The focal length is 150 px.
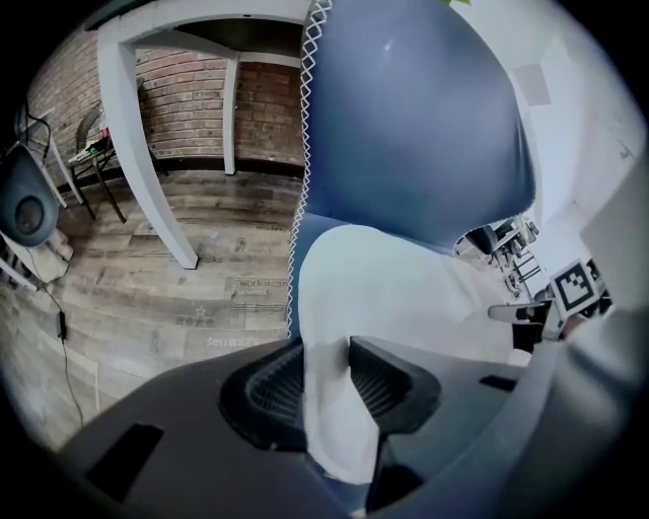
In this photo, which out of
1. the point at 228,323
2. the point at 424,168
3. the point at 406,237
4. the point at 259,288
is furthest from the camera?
the point at 259,288

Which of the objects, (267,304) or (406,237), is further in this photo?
(267,304)

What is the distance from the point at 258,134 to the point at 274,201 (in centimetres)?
45.4

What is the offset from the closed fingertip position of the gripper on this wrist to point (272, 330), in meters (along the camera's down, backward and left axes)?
(0.202, -0.405, 0.211)

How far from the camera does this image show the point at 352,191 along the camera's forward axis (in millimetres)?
188

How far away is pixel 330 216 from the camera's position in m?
0.221

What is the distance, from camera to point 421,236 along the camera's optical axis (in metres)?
0.272

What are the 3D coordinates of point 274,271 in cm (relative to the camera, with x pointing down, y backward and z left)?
(4.1, -63.4, 22.9)

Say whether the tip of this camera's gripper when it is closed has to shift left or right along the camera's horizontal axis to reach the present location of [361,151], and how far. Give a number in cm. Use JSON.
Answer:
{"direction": "right", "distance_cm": 2.9}

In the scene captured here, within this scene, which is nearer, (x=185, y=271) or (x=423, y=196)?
(x=423, y=196)

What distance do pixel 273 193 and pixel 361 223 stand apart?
843 millimetres

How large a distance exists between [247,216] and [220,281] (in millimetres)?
374

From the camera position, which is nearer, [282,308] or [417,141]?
[417,141]

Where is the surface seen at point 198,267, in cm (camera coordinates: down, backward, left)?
(2.2, -52.0, 53.3)

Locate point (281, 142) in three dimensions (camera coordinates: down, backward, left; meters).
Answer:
(-0.763, -0.807, 0.294)

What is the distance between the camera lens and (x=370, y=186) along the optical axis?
0.600 feet

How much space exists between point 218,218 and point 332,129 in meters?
0.784

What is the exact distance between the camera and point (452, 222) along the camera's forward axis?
0.803 ft

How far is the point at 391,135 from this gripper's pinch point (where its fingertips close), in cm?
20.0

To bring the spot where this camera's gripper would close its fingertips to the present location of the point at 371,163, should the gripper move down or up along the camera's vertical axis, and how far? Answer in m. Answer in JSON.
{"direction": "up", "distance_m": 0.169}

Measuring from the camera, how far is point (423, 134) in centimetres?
12.7

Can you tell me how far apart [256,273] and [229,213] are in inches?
15.18

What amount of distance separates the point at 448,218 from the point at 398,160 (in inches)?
6.63

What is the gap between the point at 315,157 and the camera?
148mm

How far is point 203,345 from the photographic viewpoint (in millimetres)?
401

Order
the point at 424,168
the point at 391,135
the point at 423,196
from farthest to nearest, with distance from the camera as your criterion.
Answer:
the point at 423,196, the point at 424,168, the point at 391,135

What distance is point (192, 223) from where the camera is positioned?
60.0 cm
